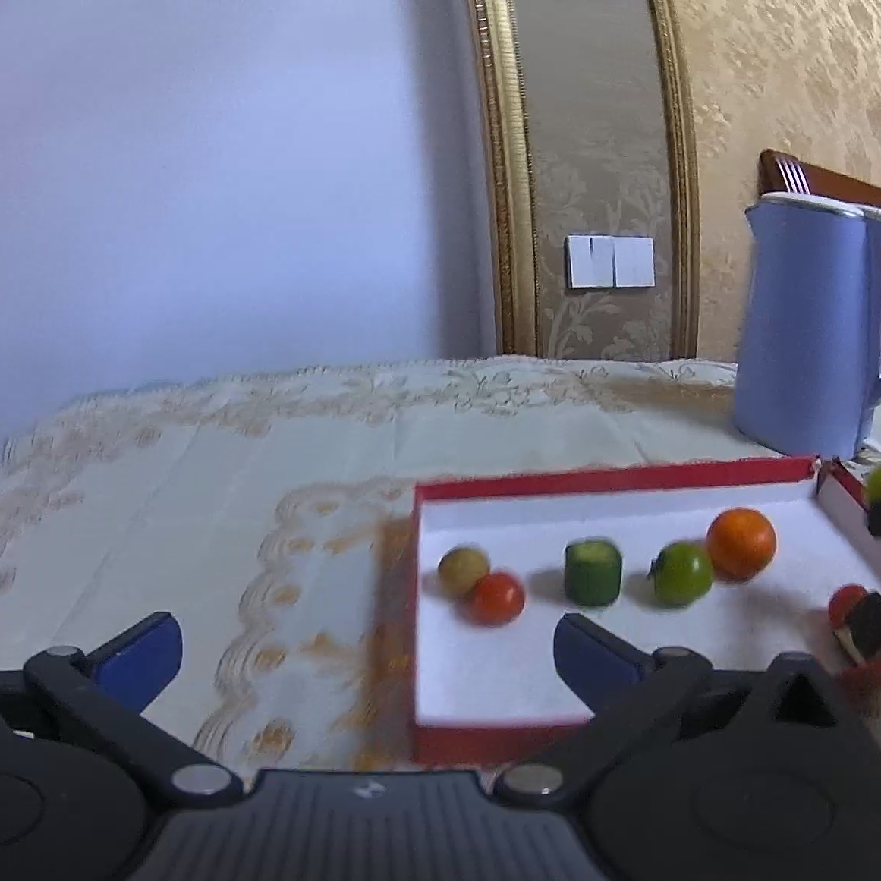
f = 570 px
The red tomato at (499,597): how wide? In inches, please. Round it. 1
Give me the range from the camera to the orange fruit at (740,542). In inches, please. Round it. 11
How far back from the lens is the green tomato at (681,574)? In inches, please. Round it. 10
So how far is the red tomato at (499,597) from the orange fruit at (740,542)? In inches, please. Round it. 6
